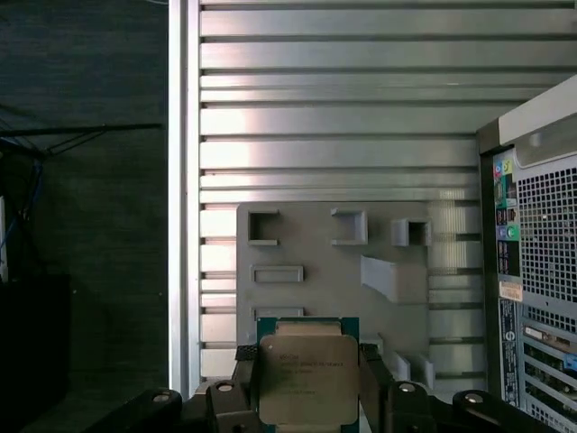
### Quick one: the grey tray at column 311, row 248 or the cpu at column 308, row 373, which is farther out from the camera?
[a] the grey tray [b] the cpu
a

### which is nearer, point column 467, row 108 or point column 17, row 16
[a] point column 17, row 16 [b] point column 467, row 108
b

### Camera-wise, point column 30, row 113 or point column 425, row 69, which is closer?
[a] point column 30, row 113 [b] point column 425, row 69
b

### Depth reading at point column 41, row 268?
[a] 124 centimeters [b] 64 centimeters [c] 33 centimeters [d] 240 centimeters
a

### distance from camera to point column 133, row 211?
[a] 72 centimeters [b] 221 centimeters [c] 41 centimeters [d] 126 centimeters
d

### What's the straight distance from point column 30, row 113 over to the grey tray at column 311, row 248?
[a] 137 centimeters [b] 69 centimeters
a

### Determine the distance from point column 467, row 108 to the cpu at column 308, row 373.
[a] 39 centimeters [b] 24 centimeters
a

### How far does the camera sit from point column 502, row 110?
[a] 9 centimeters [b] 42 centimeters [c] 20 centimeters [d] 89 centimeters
b

